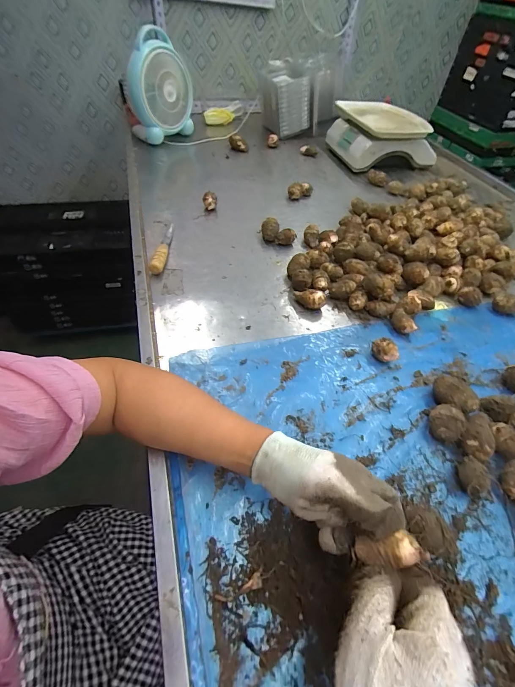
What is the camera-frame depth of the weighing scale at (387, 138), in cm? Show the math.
Edges: (326, 132), (433, 132)
Real size parallel to the image plane ≈ 34.2 cm
Size in pixels = 433 - 326 = 107 px
Focal length ≈ 310 px
Distance from the camera = focal length · real size / size in pixels = 310 · 34.2 / 107 = 99.1 cm
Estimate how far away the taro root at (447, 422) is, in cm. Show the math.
Edges: (447, 404), (447, 444)
Real size parallel to the image plane ≈ 5.5 cm
Size in pixels = 444 - 404 = 40 px
Distance from the camera = focal length · real size / size in pixels = 310 · 5.5 / 40 = 42.6 cm
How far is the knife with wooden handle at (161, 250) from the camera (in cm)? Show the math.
Edges: (172, 223), (153, 276)
Real size parallel to the image plane ≈ 11.5 cm
Size in pixels = √((172 - 153)² + (276 - 223)²) = 56 px
Distance from the camera = focal length · real size / size in pixels = 310 · 11.5 / 56 = 63.7 cm
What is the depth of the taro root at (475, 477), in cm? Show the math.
Edges: (472, 457), (472, 498)
Real size parallel to the image plane ≈ 5.0 cm
Size in pixels = 498 - 457 = 41 px
Distance from the camera = focal length · real size / size in pixels = 310 · 5.0 / 41 = 37.8 cm
